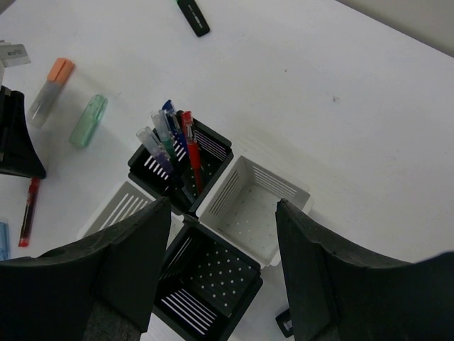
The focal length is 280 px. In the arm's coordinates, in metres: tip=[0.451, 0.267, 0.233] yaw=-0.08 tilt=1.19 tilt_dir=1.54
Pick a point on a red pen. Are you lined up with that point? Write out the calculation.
Red pen: at (25, 230)
Where the gripper would land if lowered straight down: (248, 236)
Gap right in the image ~ -0.305 m
Gap up in the image ~ 0.006 m
Image right, in the arm's axes = (cos(yaw), sin(yaw)) = (cos(-0.08), sin(-0.08)) = (0.997, -0.080)
Image up, in the arm's axes = (-sin(yaw), cos(yaw)) = (0.080, 0.997)
Move = gap right * image right + gap up * image up = -0.305 * (0.997, -0.080) + 0.006 * (0.080, 0.997) = (-0.304, 0.030) m
New position = tip + move = (0.451, 0.267) + (-0.304, 0.030) = (0.147, 0.297) m
Length of the move = sqrt((-0.304)**2 + 0.030**2) = 0.305 m
Lined up (within 0.02 m)? 0.305 >= 0.02, so no
